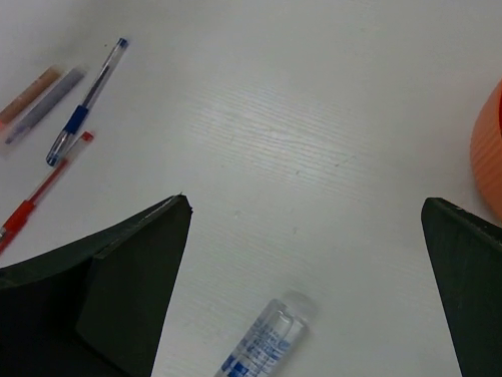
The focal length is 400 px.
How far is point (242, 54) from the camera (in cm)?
39.7
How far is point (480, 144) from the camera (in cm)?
28.2
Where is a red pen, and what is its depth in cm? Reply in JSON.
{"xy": [13, 226], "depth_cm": 36.1}
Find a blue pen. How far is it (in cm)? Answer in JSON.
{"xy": [62, 143], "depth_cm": 38.4}
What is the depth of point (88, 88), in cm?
40.5
